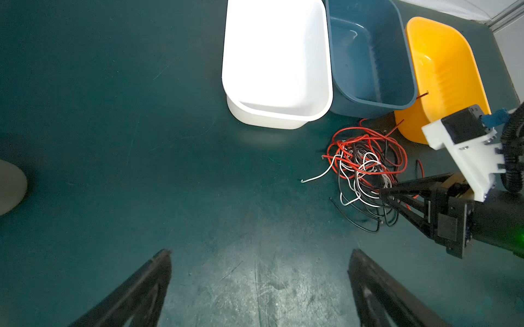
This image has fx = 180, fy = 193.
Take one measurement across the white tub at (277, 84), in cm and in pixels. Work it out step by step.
Actual size ≈ 16.6 cm
Edge pixels: (222, 64), (330, 64)
Size in pixels = 330 - 222 = 108 px
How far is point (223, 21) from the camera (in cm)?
34.6
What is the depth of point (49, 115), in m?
0.25
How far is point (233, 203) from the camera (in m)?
0.27
